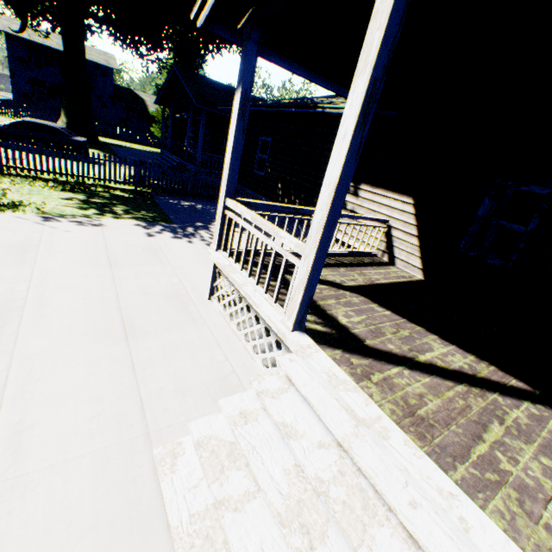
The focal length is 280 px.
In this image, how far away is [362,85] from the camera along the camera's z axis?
2404 mm

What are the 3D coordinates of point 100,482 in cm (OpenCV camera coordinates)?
(-155, 183, 244)

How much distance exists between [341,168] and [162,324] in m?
3.67

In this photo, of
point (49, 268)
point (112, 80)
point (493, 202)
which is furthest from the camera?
point (112, 80)

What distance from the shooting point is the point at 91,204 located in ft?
30.7

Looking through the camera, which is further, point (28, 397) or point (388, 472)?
point (28, 397)

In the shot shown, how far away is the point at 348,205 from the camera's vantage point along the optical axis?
29.1 ft

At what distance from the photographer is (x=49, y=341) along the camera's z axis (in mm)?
3709

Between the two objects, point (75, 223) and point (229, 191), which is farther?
point (75, 223)

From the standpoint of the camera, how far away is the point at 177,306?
203 inches

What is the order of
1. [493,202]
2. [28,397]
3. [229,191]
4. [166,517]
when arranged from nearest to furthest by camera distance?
[166,517] → [28,397] → [229,191] → [493,202]

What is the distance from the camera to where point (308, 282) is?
3.13 m

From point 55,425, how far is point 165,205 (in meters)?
10.1

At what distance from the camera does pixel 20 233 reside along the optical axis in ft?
20.7

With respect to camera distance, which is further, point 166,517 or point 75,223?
point 75,223

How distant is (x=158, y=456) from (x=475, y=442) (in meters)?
2.96

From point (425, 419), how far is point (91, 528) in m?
3.00

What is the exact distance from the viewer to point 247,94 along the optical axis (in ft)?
13.9

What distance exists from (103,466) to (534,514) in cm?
357

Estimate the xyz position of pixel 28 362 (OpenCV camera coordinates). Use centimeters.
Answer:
(-301, 105, 335)

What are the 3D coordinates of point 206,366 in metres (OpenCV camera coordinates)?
(-1.00, 1.30, 3.98)

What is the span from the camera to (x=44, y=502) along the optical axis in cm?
224

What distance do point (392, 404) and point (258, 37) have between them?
5036 mm
